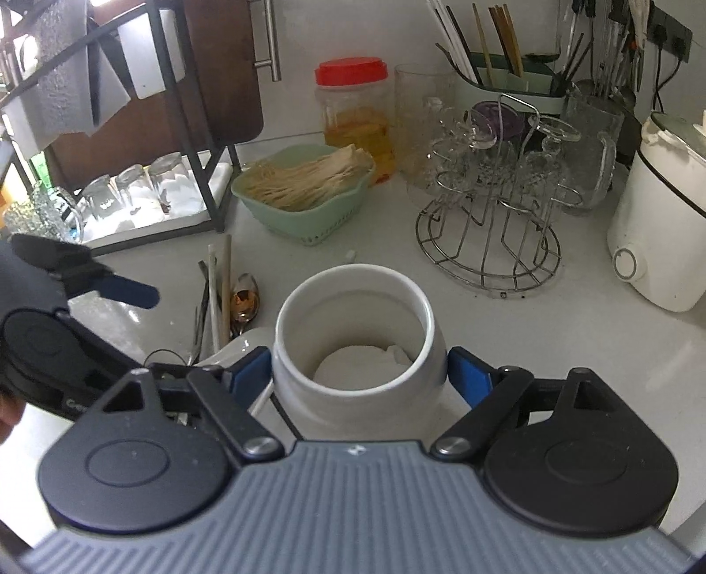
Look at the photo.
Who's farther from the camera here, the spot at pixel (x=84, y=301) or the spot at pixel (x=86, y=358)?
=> The spot at pixel (x=84, y=301).
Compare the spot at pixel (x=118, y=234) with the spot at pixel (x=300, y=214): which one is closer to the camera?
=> The spot at pixel (x=300, y=214).
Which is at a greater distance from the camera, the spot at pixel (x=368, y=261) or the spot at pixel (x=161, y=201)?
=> The spot at pixel (x=161, y=201).
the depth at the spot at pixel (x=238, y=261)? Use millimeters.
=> 351 mm.
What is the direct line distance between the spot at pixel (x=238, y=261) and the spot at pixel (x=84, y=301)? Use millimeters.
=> 240 mm.
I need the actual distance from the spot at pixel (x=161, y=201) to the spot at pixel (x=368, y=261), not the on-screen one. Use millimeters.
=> 308 mm.
